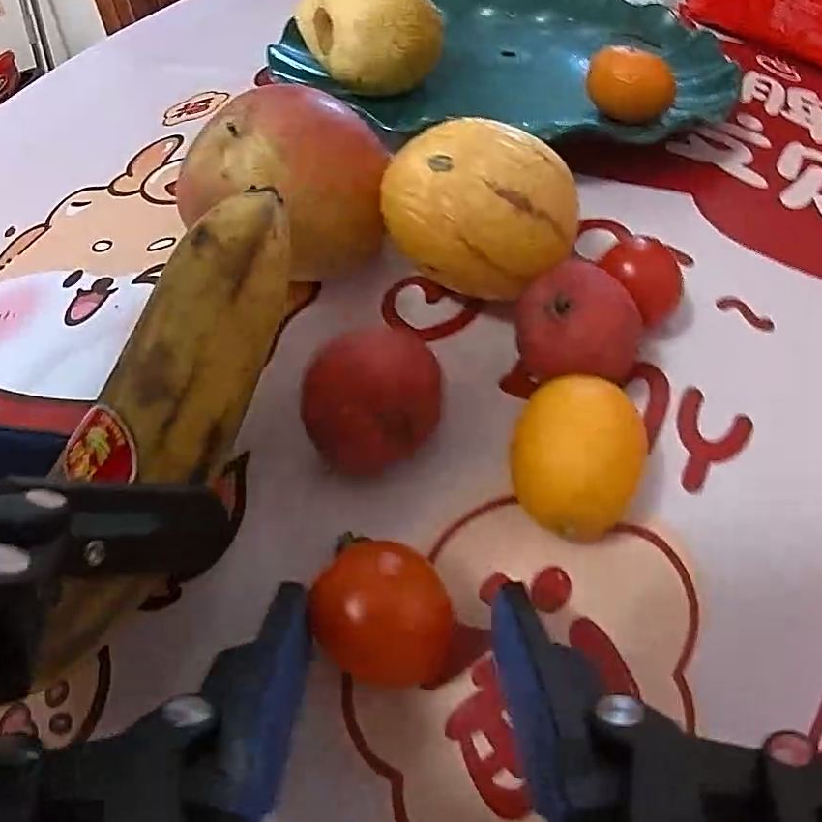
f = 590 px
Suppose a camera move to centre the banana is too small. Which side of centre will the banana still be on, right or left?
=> Left
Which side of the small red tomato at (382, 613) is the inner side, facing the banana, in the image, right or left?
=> Left
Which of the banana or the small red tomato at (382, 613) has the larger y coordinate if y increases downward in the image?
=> The small red tomato
